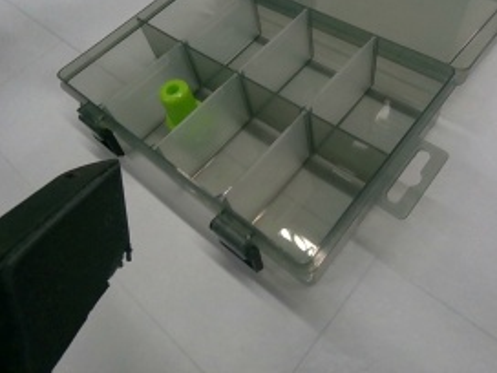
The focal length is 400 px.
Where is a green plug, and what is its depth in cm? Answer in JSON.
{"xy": [178, 101], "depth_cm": 22.2}
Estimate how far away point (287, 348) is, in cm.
18.2
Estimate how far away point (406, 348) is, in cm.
17.5
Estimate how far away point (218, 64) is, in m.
0.23
